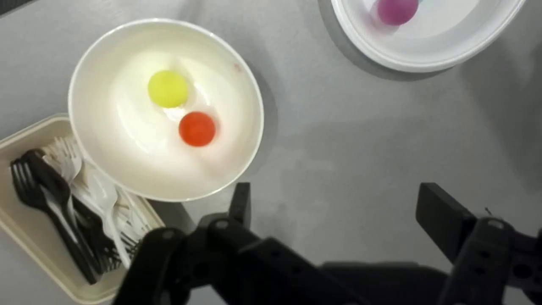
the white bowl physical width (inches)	7
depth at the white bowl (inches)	12
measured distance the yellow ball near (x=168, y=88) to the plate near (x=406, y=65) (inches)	10
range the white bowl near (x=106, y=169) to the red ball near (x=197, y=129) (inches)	4
